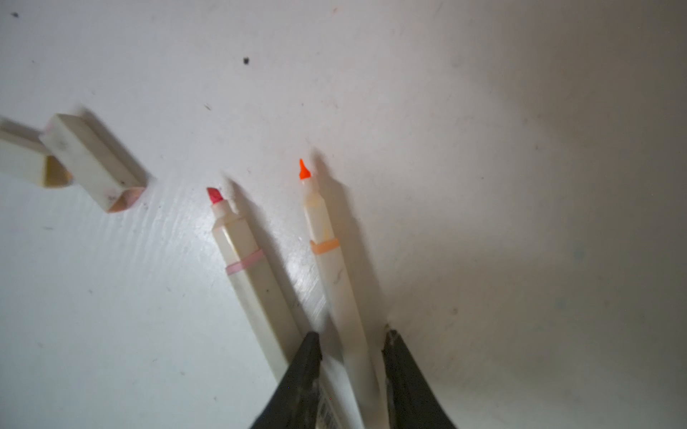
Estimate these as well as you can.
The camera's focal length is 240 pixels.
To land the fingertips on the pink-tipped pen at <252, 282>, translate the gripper three centimetres left, three centimetres up and zero centimetres forward.
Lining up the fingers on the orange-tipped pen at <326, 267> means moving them one centimetre left and three centimetres up.
